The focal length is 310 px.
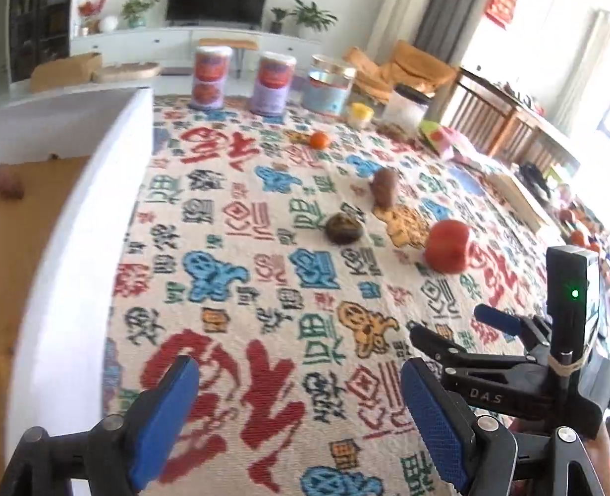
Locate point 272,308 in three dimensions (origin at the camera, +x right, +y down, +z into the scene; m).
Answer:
(-0.027, 0.051, 0.251)

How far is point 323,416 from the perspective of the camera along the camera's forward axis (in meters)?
0.197

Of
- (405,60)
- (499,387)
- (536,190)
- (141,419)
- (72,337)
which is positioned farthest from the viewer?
(405,60)

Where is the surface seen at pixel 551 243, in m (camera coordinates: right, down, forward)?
(0.577, -0.028, 0.546)

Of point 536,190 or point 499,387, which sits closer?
point 499,387

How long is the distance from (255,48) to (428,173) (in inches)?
88.43

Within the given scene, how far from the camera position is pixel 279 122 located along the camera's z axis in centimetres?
51.3

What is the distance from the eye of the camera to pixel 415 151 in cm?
60.3

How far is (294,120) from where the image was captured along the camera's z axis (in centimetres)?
53.4

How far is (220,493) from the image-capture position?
0.463 ft

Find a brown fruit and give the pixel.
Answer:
[9, 182]

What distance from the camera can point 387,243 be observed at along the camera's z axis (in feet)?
1.160

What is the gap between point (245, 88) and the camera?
2.060m

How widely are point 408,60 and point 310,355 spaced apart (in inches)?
102.56

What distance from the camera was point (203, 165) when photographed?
370 millimetres

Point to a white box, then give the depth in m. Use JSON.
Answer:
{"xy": [69, 267], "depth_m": 0.136}

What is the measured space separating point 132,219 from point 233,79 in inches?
93.47

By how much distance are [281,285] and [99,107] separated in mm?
317

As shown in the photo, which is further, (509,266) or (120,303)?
(509,266)

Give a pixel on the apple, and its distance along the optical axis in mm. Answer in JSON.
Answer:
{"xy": [448, 246], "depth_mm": 312}
